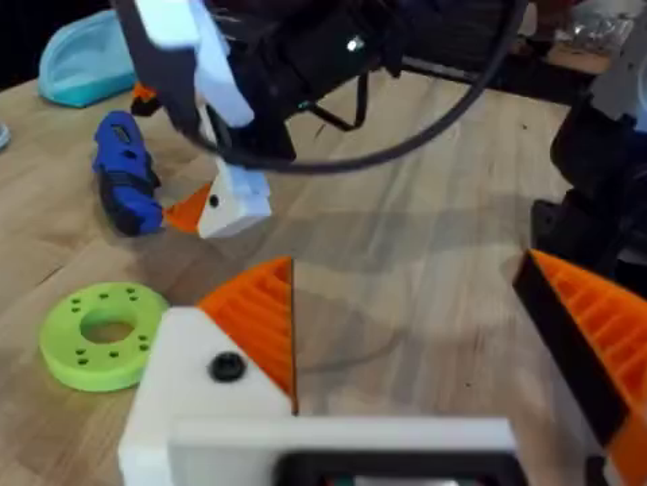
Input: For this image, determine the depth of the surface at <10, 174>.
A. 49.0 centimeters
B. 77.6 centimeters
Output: A. 49.0 centimeters
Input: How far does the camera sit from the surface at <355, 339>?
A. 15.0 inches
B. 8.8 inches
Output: A. 15.0 inches
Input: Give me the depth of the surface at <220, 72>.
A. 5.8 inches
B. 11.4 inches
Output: B. 11.4 inches
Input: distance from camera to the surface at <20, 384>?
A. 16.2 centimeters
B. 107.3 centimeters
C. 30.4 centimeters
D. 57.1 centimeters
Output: C. 30.4 centimeters
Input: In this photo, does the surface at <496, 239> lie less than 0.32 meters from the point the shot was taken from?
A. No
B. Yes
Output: A. No
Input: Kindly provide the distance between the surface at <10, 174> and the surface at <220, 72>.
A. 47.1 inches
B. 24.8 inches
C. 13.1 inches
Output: C. 13.1 inches
